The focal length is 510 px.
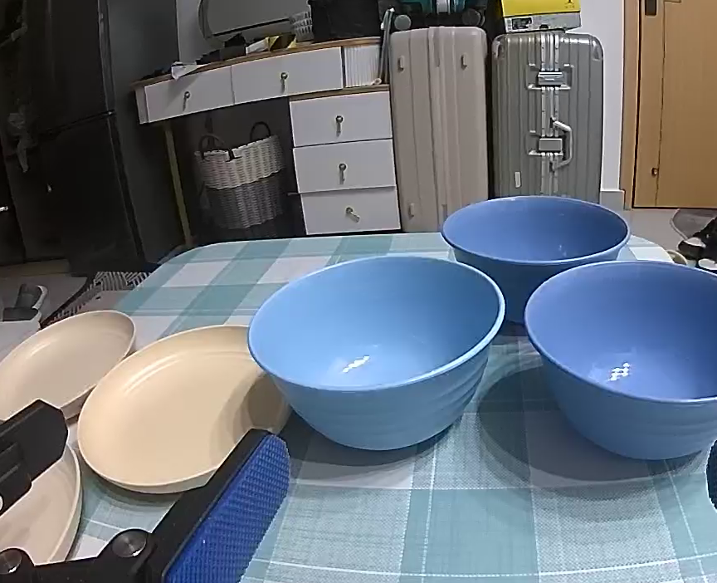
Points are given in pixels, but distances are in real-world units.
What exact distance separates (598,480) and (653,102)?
1.973 metres

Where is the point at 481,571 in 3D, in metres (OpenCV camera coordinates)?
(0.057, 0.148, 0.235)

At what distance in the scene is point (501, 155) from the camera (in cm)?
151.1

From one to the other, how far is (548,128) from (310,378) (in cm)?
131.8

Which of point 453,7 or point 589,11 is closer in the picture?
point 453,7

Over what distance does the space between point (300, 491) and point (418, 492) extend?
0.076m

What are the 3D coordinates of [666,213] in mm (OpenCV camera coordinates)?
(1282, -340, 1850)

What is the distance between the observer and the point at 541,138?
142.6 cm

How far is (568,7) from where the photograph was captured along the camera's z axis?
134.7 centimetres

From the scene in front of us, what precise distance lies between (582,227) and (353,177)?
126.9cm

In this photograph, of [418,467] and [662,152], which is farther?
[662,152]

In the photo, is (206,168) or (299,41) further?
(206,168)

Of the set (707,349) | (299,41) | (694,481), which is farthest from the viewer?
(299,41)

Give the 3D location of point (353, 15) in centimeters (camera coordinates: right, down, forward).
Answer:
(-6.2, -87.6, 147.4)

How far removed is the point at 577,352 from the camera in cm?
33.4

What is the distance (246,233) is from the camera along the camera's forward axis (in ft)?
6.086

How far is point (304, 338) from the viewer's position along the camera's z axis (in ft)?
1.232

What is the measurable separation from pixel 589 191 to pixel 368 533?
1.479 m

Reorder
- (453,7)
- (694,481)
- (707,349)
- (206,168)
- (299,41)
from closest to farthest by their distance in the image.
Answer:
(694,481) < (707,349) < (453,7) < (299,41) < (206,168)

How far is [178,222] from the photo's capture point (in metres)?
2.159

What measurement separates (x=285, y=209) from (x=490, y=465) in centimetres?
169.3

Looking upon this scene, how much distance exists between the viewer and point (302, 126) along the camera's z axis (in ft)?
5.341

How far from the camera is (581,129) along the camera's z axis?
1.389m
